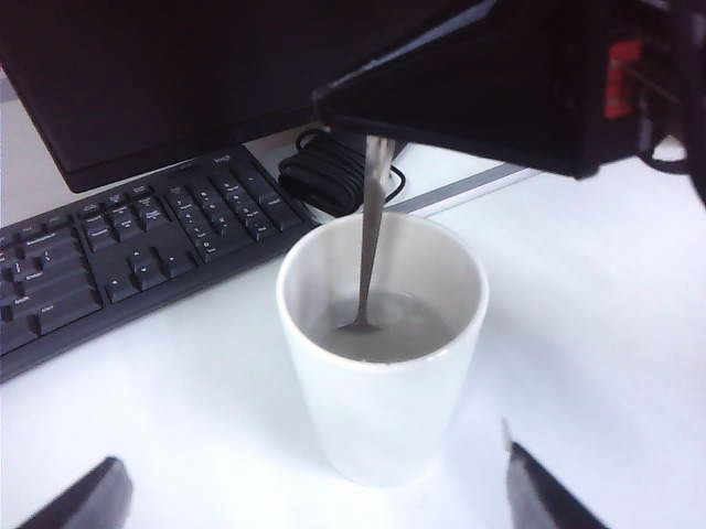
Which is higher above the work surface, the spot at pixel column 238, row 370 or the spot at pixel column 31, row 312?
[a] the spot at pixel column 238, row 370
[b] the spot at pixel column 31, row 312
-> [b] the spot at pixel column 31, row 312
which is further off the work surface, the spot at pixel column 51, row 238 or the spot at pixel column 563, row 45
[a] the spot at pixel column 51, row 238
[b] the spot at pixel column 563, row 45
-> [b] the spot at pixel column 563, row 45
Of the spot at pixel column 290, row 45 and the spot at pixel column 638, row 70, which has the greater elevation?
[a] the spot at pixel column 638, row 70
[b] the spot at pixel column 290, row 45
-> [a] the spot at pixel column 638, row 70
